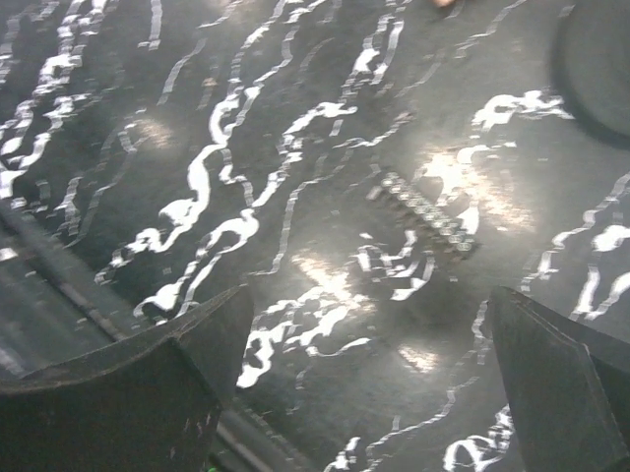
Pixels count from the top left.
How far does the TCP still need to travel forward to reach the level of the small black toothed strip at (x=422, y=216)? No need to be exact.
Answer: Approx. 10 centimeters.
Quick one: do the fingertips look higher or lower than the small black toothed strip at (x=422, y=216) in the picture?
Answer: Lower.
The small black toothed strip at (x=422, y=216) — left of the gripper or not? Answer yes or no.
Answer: No.
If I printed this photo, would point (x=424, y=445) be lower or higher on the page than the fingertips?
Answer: Lower.
